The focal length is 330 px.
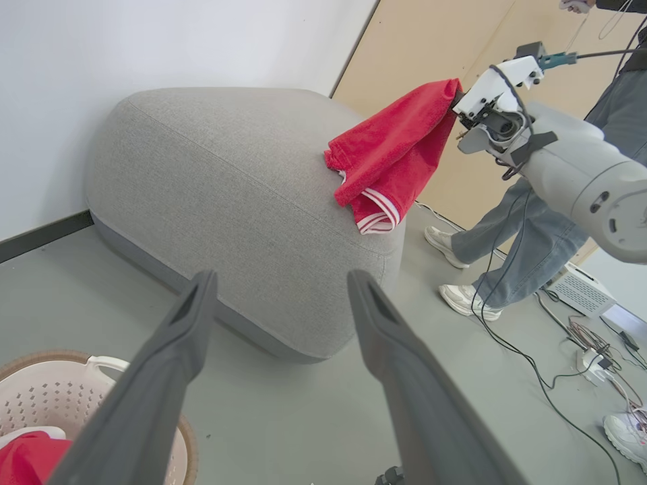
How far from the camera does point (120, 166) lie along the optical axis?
49.7 centimetres

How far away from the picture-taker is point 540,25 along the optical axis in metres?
1.507

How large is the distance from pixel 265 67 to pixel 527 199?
34.35 inches

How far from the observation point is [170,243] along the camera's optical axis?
521 mm

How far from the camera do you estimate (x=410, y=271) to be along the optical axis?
3.993ft

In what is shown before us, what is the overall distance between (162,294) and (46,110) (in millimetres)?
366

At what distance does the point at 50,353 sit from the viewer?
0.313 metres

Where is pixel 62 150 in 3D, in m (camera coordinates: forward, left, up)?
(0.509, 0.445, 0.157)

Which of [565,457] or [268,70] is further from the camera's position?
[268,70]

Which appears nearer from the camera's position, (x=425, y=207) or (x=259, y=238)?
(x=259, y=238)

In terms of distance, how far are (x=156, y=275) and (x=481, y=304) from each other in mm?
1018

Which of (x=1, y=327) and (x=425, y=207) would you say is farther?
(x=425, y=207)

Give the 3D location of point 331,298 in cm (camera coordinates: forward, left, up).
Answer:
(49.4, -1.1, -8.3)

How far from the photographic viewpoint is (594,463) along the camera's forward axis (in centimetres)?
88.0

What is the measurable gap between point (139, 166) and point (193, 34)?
1.075 ft

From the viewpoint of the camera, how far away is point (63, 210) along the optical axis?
58.3cm

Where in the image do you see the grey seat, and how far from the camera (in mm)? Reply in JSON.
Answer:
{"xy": [234, 175], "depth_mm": 482}

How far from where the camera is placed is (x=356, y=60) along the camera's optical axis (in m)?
1.747
